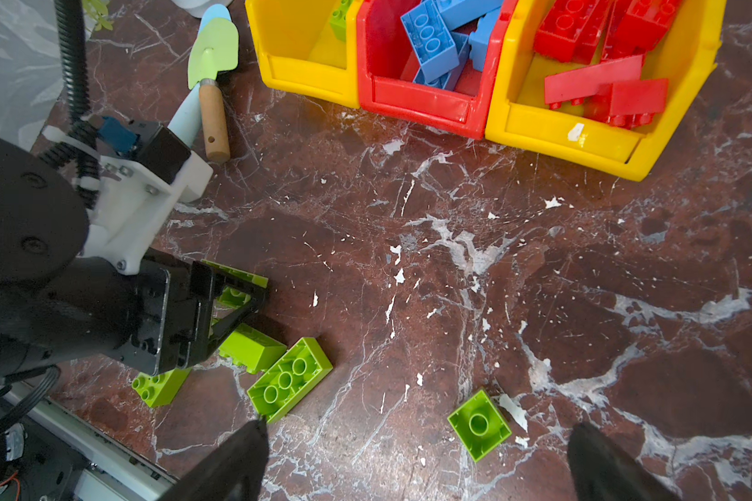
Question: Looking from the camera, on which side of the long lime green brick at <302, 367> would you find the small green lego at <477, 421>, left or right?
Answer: right

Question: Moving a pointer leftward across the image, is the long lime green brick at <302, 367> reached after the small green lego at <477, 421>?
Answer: yes

